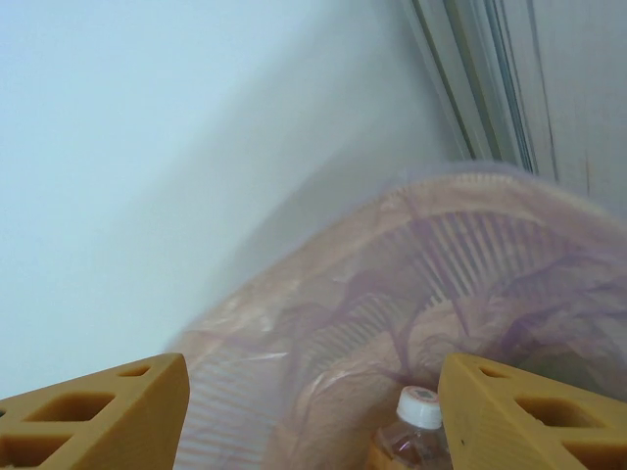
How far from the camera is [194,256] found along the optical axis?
1.230 ft

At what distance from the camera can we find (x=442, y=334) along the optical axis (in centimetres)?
26.4

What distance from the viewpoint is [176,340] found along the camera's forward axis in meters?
0.204

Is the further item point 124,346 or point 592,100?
point 124,346

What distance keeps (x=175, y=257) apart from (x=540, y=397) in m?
0.341

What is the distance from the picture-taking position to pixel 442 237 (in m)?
0.192

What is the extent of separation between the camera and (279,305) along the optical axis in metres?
0.203

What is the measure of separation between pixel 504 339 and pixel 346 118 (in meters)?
0.232

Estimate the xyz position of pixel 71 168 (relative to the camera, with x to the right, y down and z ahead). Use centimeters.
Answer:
(-18.0, -4.8, 28.6)

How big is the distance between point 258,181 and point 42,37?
186 mm

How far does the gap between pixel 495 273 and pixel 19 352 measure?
39.8 centimetres

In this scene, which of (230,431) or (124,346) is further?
(124,346)

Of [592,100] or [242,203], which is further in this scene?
[242,203]

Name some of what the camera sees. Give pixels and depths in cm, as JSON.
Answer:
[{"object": "white cap", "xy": [416, 409], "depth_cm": 25.8}]

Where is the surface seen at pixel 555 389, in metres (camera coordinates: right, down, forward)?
(0.046, 0.030, 0.072)

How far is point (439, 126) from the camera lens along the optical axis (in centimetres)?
42.3

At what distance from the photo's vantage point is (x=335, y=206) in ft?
1.377

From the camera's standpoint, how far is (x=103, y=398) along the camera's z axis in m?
0.071
